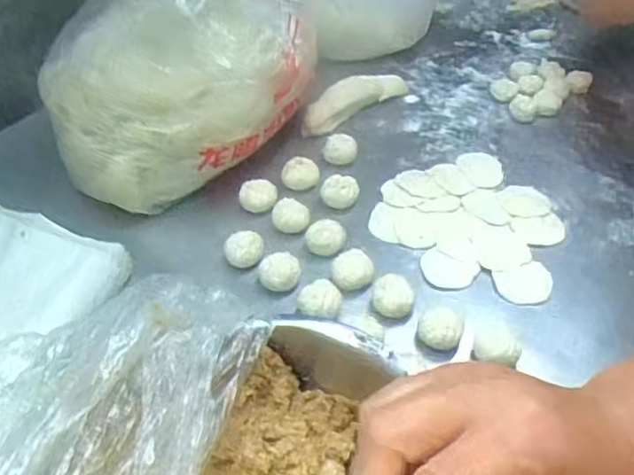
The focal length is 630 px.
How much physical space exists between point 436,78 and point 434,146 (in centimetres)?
15.1

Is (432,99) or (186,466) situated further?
(432,99)

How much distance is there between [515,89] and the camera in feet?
2.858

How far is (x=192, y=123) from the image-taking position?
2.172ft

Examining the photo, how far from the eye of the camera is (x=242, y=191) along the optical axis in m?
0.725

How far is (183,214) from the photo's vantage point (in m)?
0.717

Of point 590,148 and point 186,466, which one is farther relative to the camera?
point 590,148

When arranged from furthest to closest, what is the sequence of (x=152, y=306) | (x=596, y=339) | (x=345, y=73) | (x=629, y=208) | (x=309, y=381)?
(x=345, y=73), (x=629, y=208), (x=596, y=339), (x=309, y=381), (x=152, y=306)

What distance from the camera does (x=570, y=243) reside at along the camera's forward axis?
2.280 feet

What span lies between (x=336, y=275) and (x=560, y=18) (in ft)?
2.165

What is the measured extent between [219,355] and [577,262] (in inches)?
16.38

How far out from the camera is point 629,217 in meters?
0.718

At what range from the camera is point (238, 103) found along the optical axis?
0.662 metres

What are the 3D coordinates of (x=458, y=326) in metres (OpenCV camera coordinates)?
(0.135, 0.085, 0.602)

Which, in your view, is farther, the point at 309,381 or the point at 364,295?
the point at 364,295

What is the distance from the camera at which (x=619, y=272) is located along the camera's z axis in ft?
2.182

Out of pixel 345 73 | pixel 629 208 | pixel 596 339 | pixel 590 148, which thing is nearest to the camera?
pixel 596 339

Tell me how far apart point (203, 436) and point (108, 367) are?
0.078m

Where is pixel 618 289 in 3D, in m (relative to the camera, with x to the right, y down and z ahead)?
(0.310, 0.053, 0.650)

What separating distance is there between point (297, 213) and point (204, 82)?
0.170 m

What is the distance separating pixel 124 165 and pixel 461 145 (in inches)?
16.24

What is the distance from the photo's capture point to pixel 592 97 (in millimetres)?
881

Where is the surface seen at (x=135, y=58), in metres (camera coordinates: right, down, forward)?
(-0.182, -0.179, 0.631)
